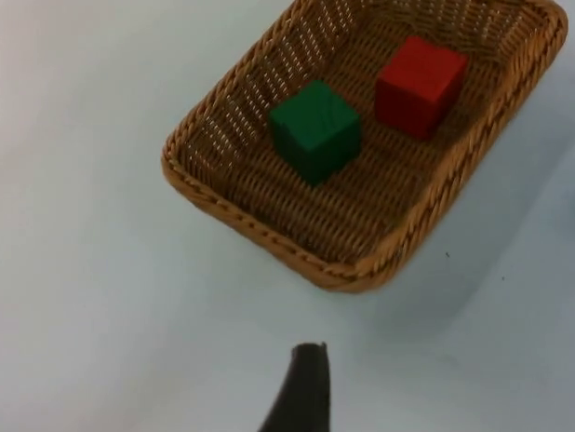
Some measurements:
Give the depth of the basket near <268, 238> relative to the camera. 36.9 centimeters
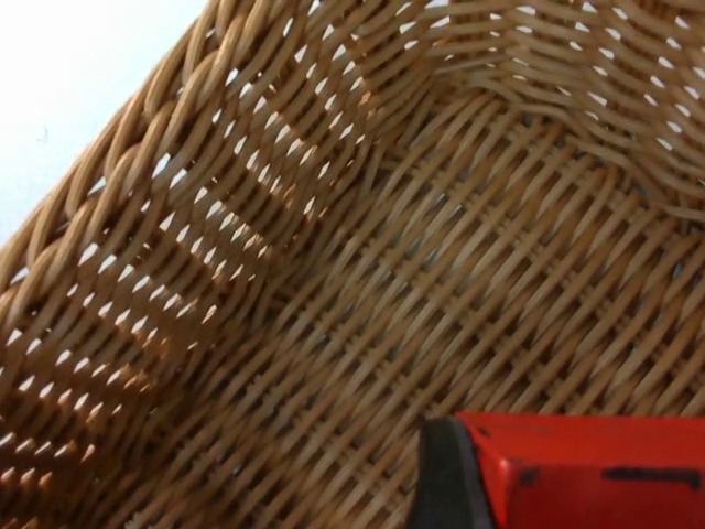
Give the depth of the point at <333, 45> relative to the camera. 16.1 centimeters
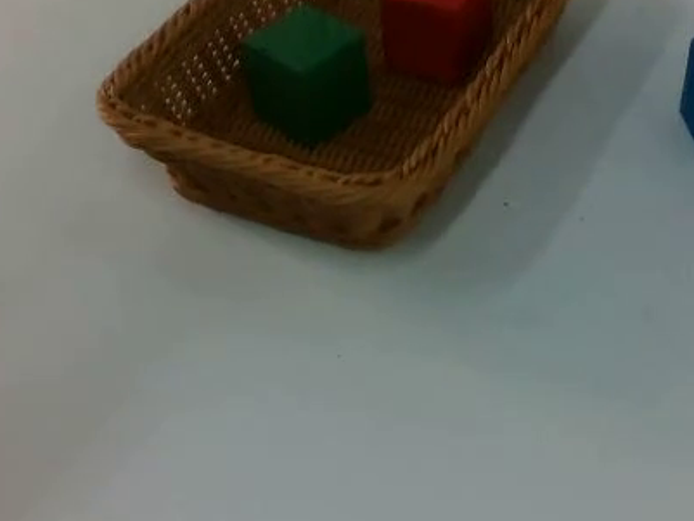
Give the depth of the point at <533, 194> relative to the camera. 56.9 centimeters
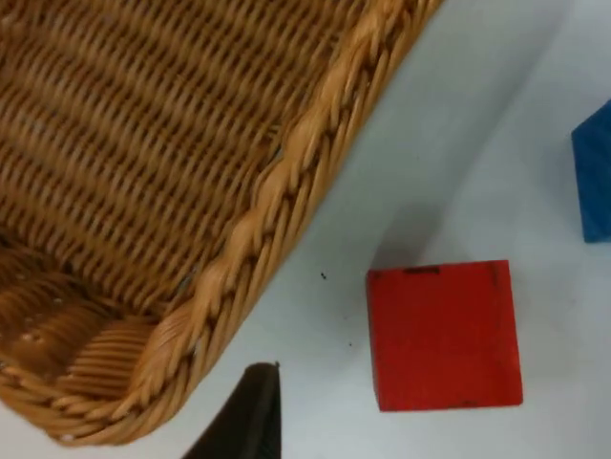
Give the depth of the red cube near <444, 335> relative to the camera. 19.8 centimeters
